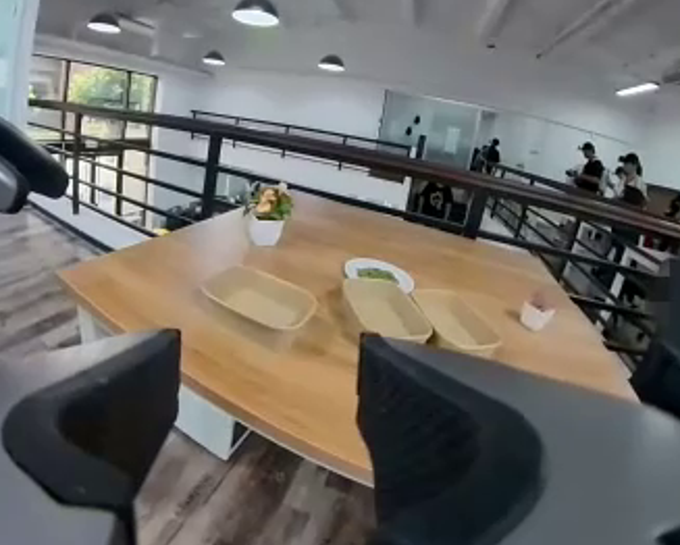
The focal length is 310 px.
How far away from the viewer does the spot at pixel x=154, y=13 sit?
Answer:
147 in
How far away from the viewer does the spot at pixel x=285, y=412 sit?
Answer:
14 in
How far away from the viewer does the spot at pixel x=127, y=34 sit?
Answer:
148 in
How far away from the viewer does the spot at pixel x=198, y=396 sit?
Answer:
14 in
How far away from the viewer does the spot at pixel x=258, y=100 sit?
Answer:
237 in
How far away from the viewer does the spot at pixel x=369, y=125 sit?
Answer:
237 in
